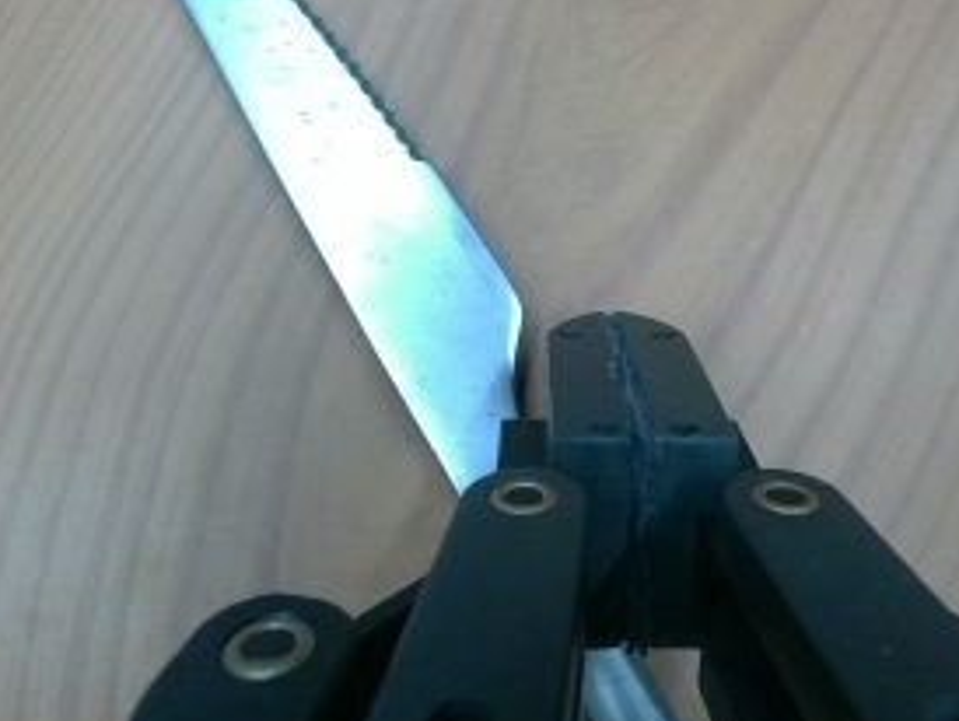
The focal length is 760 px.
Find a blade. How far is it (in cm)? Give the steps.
Pixel: (414, 267)
Edges: (317, 243), (435, 174)
Apparent size = √((435 - 317)² + (243 - 174)²) = 137 px
Real size ≈ 2.0 cm
Distance from the camera = focal length × real size / apparent size = 760 × 2.0 / 137 = 11.1 cm
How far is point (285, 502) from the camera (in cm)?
11.1
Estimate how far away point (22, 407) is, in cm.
11.0
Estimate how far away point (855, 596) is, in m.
0.061
